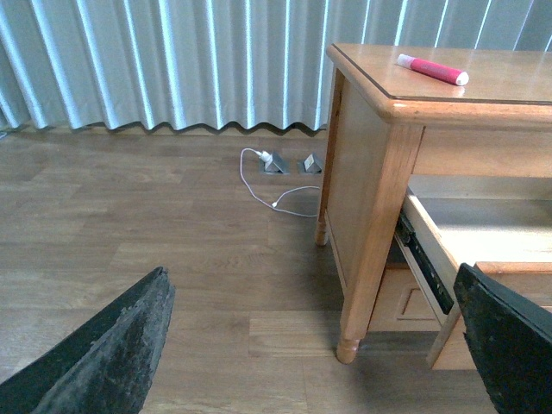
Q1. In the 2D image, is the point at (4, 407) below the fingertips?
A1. Yes.

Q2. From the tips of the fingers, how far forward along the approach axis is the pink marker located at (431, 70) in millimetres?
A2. The gripper's remaining advance to be level with the pink marker located at (431, 70) is 398 millimetres.

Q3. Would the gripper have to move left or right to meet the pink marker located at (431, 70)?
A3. To bring the tool in line with the pink marker located at (431, 70), nudge it right.

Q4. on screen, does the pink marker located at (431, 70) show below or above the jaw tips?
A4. The pink marker located at (431, 70) appears above the jaw tips in the frame.

